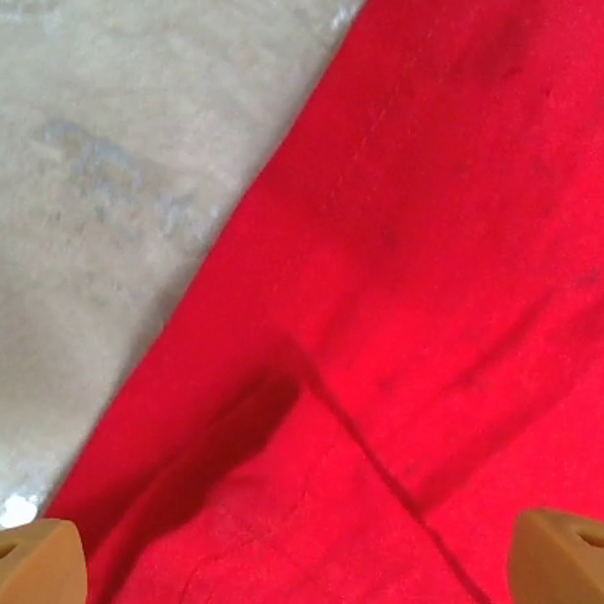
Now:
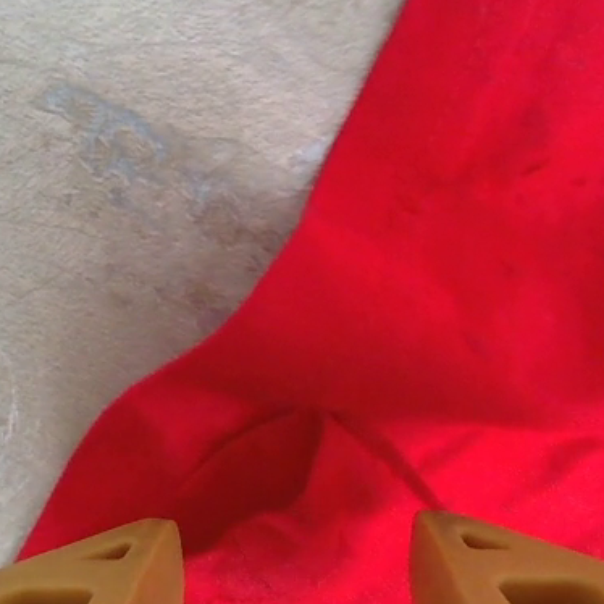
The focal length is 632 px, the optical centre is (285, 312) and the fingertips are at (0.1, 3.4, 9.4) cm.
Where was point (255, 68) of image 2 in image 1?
[219, 114]
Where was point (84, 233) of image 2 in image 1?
[70, 245]
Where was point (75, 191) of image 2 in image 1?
[64, 209]
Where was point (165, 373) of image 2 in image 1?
[139, 363]
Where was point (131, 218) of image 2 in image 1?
[111, 233]
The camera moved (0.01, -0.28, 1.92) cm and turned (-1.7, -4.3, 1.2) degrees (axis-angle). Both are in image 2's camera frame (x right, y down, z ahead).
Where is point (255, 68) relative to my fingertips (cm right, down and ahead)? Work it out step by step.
Same point in image 1: (219, 114)
Lens distortion: small
Without the rotation = (219, 114) rotated by (1.7, 4.3, -1.2) degrees = (262, 95)
Disparity in y = 95 - 68 = 27 px
Pixels from centre = 95 - 312 = -217 px
Depth = (focal length * move down - pixels from centre * move ahead) / disparity = (632 * (-0.28) - (-217) * 1.92) / 27 = (-176.96 - (-416.64)) / 27 = 239.68 / 27 = 8.9 cm
Right of the camera = (x - centre x) * depth / focal length = (255 - 285) * 8.9 / 632 = -0.4 cm
Down from the camera = (y - centre y) * depth / focal length = (68 - 312) * 8.9 / 632 = -3.4 cm
Offset = (right, down, depth) - fingertips = (-0.4, -3.4, 8.9) - (0.1, 3.4, 9.4) = (-0.5, -6.8, -0.5) cm
Would closing now pinch that exact spot? no
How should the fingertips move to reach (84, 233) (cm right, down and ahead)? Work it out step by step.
Same point in image 1: (70, 245)
Lens distortion: small
Without the rotation = (70, 245) rotated by (1.7, 4.3, -1.2) degrees = (120, 232)
Disparity in x = 120 - 84 = 36 px
Pixels from centre = 120 - 285 = -165 px
Depth = (focal length * move right - pixels from centre * move ahead) / disparity = (632 * 0.01 - (-165) * 1.92) / 36 = (6.32 - (-316.8)) / 36 = 323.12 / 36 = 9.0 cm
Right of the camera = (x - centre x) * depth / focal length = (84 - 285) * 9.0 / 632 = -2.9 cm
Down from the camera = (y - centre y) * depth / focal length = (233 - 312) * 9.0 / 632 = -1.1 cm
Offset = (right, down, depth) - fingertips = (-2.9, -1.1, 9.0) - (0.1, 3.4, 9.4) = (-3.0, -4.5, -0.4) cm
Would closing now pinch that exact spot? no
